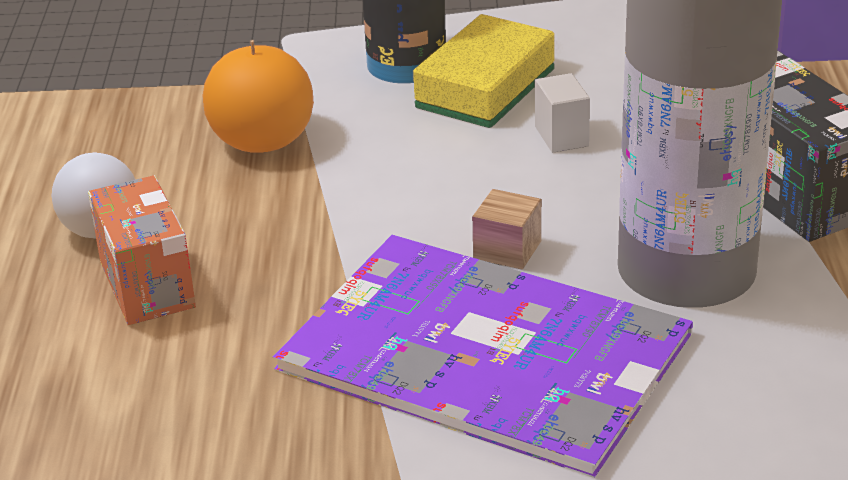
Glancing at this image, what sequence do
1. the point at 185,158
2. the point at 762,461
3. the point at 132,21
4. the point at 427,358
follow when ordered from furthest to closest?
the point at 132,21, the point at 185,158, the point at 427,358, the point at 762,461

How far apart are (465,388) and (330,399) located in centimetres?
8.0

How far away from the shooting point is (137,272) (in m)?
1.034

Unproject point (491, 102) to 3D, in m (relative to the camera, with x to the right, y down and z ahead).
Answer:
(0.048, -0.099, 1.218)

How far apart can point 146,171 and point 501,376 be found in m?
0.349

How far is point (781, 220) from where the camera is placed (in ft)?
3.665

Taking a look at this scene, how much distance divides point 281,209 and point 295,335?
0.155m

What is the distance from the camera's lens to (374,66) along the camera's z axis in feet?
4.243

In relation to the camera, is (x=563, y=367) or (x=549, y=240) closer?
(x=563, y=367)

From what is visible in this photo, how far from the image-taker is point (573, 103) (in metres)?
1.180

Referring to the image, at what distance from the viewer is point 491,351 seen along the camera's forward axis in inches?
39.44

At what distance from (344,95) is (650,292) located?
333 mm

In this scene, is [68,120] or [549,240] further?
[68,120]

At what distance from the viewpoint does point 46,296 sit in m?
1.081

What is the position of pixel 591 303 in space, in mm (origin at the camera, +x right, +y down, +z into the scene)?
(102, 39, 1037)

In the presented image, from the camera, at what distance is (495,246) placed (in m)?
1.083

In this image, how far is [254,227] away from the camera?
44.77 inches
